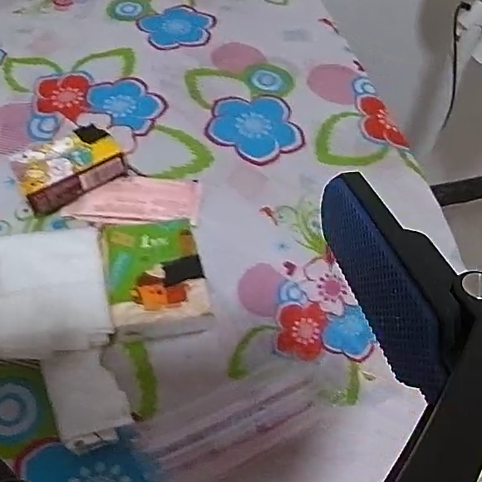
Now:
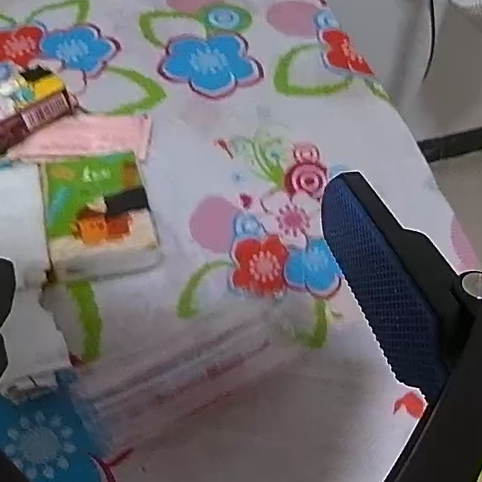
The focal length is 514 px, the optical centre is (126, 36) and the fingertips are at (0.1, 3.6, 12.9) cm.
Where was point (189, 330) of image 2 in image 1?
[238, 390]
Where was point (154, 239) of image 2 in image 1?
[209, 306]
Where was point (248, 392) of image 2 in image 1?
[292, 446]
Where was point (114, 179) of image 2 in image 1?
[171, 246]
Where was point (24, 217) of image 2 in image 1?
[86, 281]
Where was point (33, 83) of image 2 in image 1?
[90, 144]
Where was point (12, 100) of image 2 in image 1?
[69, 160]
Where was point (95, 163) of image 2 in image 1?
[153, 230]
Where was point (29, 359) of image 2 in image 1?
[94, 417]
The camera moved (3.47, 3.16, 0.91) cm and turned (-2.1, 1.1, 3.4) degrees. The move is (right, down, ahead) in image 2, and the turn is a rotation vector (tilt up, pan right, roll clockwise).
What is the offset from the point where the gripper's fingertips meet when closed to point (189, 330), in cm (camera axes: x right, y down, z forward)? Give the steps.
Same point in image 1: (238, 390)
Lens distortion: too large to triangulate
Estimated depth ~ 21.1 cm
Right of the camera ~ 3.0 cm
Down from the camera ~ 13.8 cm
Offset = (right, down, depth) - fingertips = (3.0, 13.8, 21.1) - (0.1, 3.6, 12.9) = (2.9, 10.2, 8.2) cm
Would the fingertips close on that exact spot? no
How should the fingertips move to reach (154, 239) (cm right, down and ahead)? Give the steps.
Same point in image 1: (209, 306)
Lens distortion: too large to triangulate
Estimated depth ~ 23.9 cm
Right of the camera ~ 1.4 cm
Down from the camera ~ 10.0 cm
Offset = (right, down, depth) - fingertips = (1.4, 10.0, 23.9) - (0.1, 3.6, 12.9) = (1.3, 6.4, 11.0) cm
Would the fingertips close on that exact spot? no
